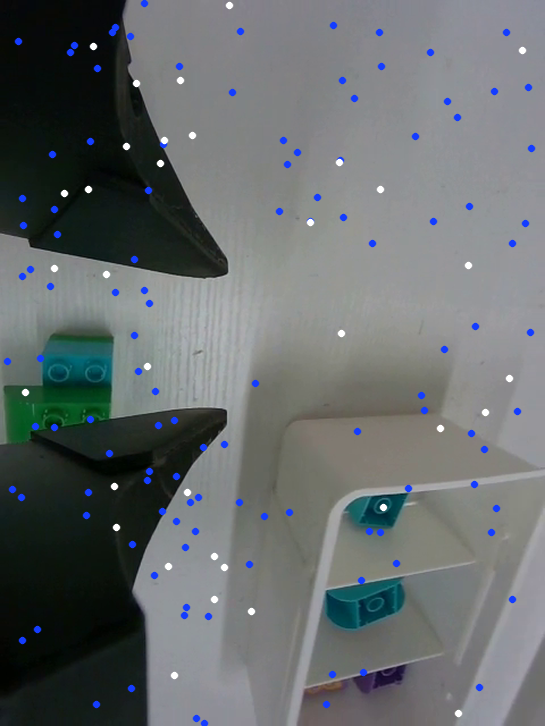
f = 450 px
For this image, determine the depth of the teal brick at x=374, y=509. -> 30.5 cm
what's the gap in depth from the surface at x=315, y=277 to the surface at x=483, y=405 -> 7.9 cm
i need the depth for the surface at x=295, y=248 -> 25.0 cm
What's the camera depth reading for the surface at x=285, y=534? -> 27.2 cm
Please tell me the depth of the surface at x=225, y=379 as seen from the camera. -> 26.6 cm
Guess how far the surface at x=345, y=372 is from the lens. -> 29.0 cm
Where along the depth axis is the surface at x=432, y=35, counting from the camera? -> 23.0 cm
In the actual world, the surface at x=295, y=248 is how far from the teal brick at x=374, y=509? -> 18.3 cm
